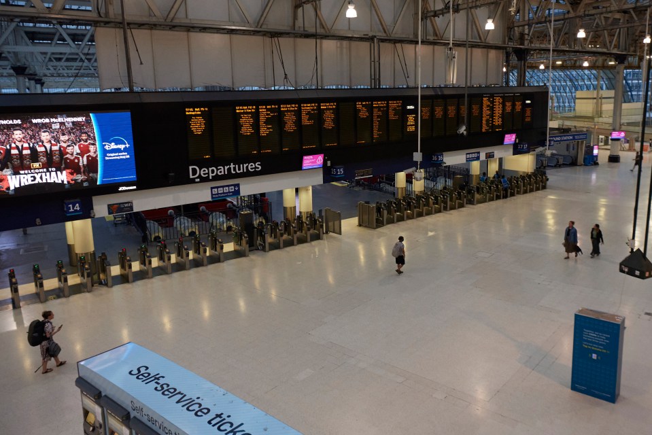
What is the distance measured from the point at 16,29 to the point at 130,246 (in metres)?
12.8

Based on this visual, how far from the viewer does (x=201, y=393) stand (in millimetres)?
4516

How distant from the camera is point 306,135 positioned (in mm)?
15883

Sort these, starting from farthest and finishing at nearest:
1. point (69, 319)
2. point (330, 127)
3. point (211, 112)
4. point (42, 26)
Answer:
point (42, 26) > point (330, 127) > point (211, 112) > point (69, 319)

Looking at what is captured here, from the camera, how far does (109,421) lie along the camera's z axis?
16.2 ft

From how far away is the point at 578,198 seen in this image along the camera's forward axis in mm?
21781

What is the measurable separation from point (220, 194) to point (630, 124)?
38.2 metres

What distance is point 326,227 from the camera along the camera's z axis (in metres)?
17.3

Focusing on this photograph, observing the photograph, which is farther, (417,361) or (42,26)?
(42,26)

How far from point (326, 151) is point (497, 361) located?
374 inches

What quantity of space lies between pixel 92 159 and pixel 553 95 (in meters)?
63.3

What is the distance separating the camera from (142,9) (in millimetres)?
14539

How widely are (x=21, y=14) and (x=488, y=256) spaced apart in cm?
1298

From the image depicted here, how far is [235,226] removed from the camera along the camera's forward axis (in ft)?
59.3

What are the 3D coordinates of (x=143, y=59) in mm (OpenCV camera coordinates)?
(-5107, -4430, 14805)

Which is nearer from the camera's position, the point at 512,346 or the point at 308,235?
the point at 512,346

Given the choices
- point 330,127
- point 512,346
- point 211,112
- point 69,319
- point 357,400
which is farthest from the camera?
point 330,127

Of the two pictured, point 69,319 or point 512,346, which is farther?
point 69,319

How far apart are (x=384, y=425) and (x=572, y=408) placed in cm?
259

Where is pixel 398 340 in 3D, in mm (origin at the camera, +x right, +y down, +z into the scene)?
(1277, 2174, 9359)

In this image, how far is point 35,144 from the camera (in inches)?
446

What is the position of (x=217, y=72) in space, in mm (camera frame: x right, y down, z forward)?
(-3293, -4422, 16094)

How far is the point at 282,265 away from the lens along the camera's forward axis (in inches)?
560
